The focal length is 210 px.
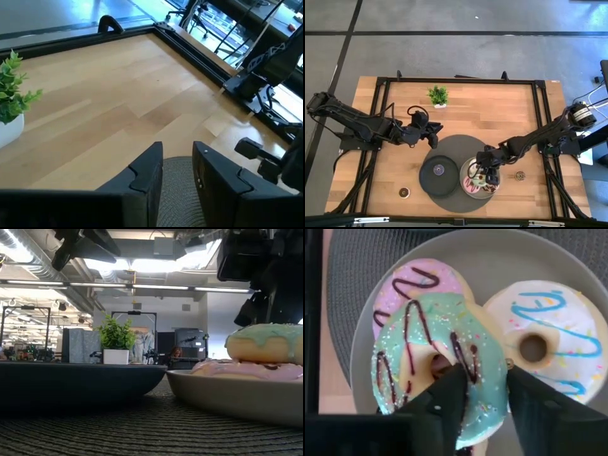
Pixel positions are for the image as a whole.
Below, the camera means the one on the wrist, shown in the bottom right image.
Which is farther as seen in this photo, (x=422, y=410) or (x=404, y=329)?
(x=404, y=329)

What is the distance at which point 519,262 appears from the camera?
14.3 cm

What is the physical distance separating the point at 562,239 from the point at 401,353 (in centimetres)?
13.5

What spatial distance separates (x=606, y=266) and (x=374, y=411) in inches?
7.89

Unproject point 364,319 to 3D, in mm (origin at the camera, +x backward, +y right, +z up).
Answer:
(-173, -76, 19)

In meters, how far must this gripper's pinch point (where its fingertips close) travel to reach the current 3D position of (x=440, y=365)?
0.03

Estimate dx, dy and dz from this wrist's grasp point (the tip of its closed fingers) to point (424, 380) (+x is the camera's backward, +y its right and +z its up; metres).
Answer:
(0.000, -0.033, -0.001)

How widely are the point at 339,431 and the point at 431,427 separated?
0.065 ft

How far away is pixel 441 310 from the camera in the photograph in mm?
98

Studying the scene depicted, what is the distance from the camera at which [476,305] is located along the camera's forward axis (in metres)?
0.10

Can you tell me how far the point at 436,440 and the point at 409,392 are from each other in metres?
0.06

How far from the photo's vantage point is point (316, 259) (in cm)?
22.7

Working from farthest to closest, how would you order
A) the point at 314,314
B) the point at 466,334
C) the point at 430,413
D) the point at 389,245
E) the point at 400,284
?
the point at 314,314 → the point at 389,245 → the point at 400,284 → the point at 466,334 → the point at 430,413

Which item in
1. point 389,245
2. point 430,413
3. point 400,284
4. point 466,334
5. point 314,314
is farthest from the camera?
point 314,314

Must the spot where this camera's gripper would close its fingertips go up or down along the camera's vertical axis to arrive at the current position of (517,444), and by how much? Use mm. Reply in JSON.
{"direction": "down", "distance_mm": 54}

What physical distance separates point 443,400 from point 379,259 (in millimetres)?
179

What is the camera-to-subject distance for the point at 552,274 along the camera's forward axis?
0.13 meters

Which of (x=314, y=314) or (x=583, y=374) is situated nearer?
(x=583, y=374)

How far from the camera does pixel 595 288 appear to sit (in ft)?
0.38

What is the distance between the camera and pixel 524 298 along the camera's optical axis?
4.53 inches

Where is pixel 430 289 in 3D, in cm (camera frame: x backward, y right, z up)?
(-13.5, -1.7, 3.5)

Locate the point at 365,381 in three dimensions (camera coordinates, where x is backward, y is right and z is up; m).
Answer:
(-0.171, -0.074, -0.032)

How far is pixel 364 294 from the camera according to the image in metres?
0.20

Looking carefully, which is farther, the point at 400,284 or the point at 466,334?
the point at 400,284

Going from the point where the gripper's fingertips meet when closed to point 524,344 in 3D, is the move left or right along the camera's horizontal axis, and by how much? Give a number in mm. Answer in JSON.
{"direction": "right", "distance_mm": 24}

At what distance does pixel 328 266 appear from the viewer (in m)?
0.22

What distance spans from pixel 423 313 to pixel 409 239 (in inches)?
4.75
